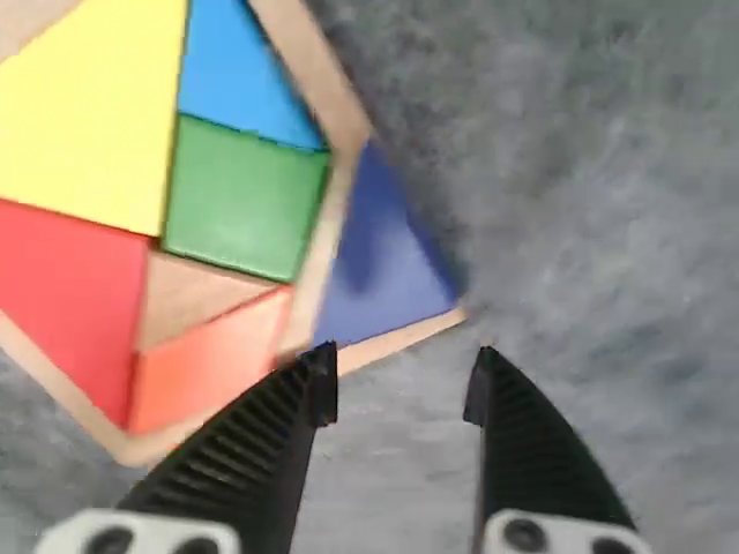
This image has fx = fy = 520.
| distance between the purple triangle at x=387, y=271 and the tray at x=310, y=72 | 5.5 cm |
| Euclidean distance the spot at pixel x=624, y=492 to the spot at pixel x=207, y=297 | 16.4 cm |
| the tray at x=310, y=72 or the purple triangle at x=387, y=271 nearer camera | the tray |
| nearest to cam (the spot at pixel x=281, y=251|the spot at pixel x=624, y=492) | the spot at pixel x=281, y=251 |
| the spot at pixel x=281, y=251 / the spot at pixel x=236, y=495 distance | 7.2 cm |
